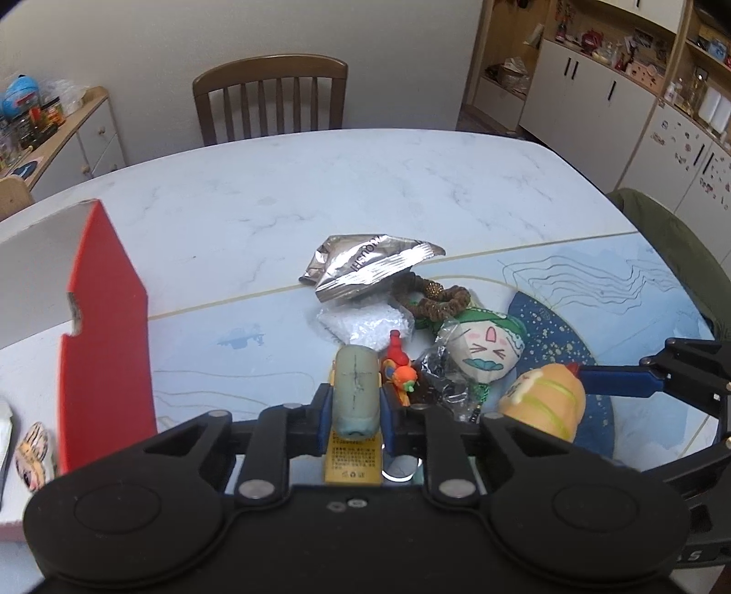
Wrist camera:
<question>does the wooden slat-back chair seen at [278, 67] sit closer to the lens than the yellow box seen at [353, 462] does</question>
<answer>nope</answer>
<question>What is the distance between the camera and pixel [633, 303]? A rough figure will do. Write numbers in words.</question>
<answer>three hundred fourteen millimetres</answer>
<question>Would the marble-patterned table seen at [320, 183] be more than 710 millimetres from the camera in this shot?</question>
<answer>nope</answer>
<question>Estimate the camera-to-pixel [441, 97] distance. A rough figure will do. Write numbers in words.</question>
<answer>one thousand one hundred two millimetres</answer>
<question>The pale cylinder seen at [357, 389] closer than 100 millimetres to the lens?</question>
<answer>nope</answer>
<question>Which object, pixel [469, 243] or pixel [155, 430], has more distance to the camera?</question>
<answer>pixel [469, 243]</answer>
